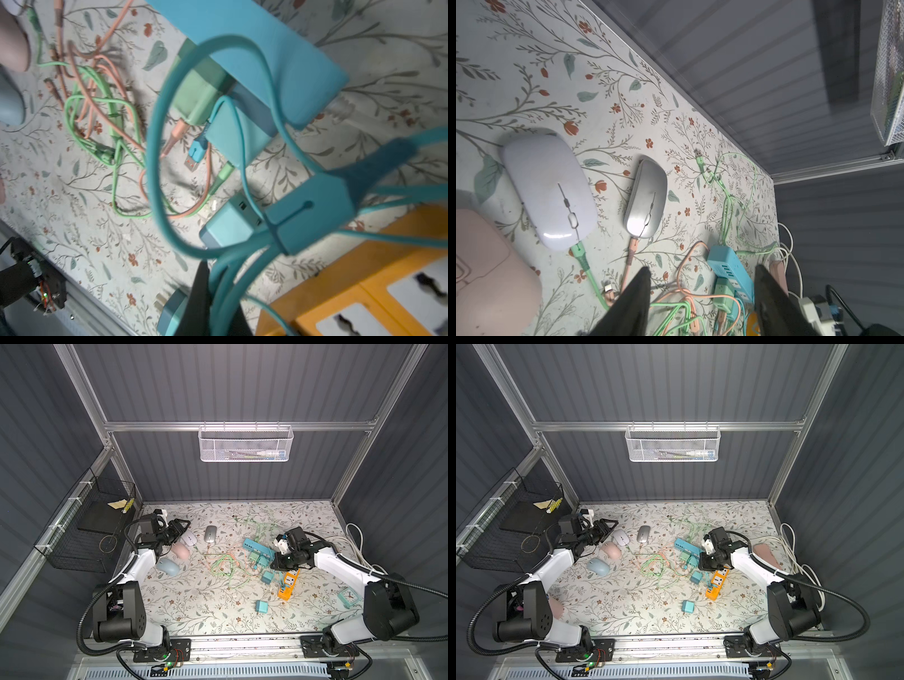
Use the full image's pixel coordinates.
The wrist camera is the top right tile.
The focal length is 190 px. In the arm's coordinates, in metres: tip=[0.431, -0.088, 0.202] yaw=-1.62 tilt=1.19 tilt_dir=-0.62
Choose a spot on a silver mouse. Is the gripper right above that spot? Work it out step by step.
Silver mouse: at (646, 197)
Going straight down, the gripper lands at: (560, 266)
Offset right in the image: about 0.076 m
Offset up in the image: about 0.080 m
Image right, in the arm's axes = (cos(yaw), sin(yaw)) = (cos(-1.62), sin(-1.62)) = (-0.049, -0.999)
Image up, in the arm's axes = (-sin(yaw), cos(yaw)) = (0.999, -0.049)
Move = offset right * image right + offset up * image up = 0.076 * (-0.049, -0.999) + 0.080 * (0.999, -0.049) = (0.076, -0.080) m
New position = tip + move = (0.431, -0.088) + (0.076, -0.080) = (0.507, -0.168) m
Distance to move = sqrt(0.076^2 + (-0.080)^2) = 0.110 m
Lined up (within 0.02 m)? 0.110 >= 0.02, so no
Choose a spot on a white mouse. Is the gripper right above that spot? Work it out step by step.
White mouse: at (548, 189)
Going straight down, the gripper lands at: (560, 266)
Offset right in the image: about -0.036 m
Offset up in the image: about 0.063 m
Image right, in the arm's axes = (cos(yaw), sin(yaw)) = (cos(-1.62), sin(-1.62)) = (-0.049, -0.999)
Image up, in the arm's axes = (-sin(yaw), cos(yaw)) = (0.999, -0.049)
Move = offset right * image right + offset up * image up = -0.036 * (-0.049, -0.999) + 0.063 * (0.999, -0.049) = (0.065, 0.033) m
New position = tip + move = (0.431, -0.088) + (0.065, 0.033) = (0.496, -0.055) m
Distance to move = sqrt(0.065^2 + 0.033^2) = 0.073 m
Lined up (within 0.02 m)? 0.073 >= 0.02, so no
